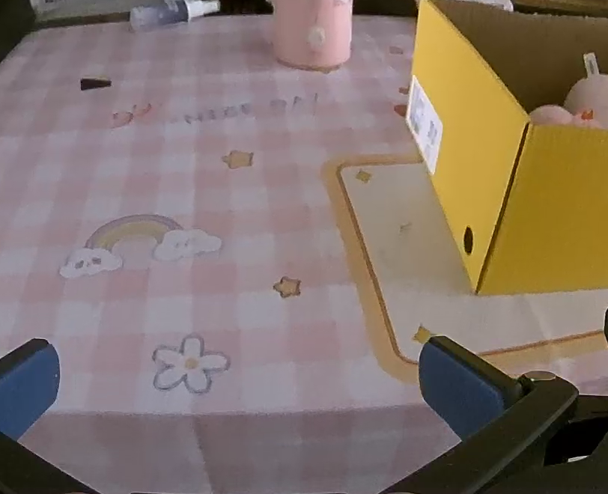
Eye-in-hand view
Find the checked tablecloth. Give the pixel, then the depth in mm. (126, 177), 409 millimetres
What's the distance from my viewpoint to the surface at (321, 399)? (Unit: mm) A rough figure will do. 274
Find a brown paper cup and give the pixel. Not in frame.
